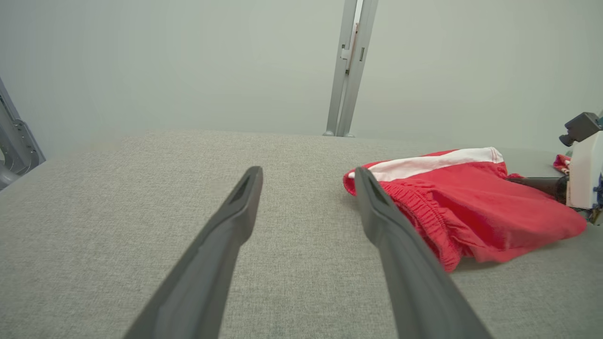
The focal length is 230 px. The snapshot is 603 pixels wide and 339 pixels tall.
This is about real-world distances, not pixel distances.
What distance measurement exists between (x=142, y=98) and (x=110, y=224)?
0.597 m

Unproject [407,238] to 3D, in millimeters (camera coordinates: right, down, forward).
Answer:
(34, 24, 72)

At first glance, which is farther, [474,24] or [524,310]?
[474,24]

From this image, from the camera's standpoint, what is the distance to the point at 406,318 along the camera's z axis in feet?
0.199

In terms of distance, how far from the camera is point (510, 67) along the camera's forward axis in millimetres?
663

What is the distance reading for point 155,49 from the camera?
614mm

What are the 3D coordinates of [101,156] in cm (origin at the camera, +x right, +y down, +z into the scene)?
(-29.8, -0.8, 33.3)

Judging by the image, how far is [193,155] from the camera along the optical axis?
343 millimetres

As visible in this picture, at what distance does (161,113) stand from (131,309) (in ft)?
2.232

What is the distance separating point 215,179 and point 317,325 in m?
0.202

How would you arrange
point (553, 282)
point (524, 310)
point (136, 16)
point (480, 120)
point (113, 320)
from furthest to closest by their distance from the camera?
point (480, 120) > point (136, 16) > point (553, 282) > point (524, 310) > point (113, 320)

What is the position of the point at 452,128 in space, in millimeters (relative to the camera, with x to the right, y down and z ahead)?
(515, -112, 769)

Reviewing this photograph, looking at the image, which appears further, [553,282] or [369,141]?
[369,141]

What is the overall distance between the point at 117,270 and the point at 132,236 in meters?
0.035

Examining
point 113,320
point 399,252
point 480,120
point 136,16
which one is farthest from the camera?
point 480,120

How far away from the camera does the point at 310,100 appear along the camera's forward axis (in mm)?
710

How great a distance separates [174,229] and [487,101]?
91.6cm

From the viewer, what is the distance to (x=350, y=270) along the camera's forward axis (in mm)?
204

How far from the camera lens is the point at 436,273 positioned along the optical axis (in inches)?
2.41

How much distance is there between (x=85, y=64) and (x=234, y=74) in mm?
423

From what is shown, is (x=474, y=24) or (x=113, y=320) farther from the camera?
(x=474, y=24)

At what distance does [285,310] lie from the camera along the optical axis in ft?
0.572

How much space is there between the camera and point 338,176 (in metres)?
0.318
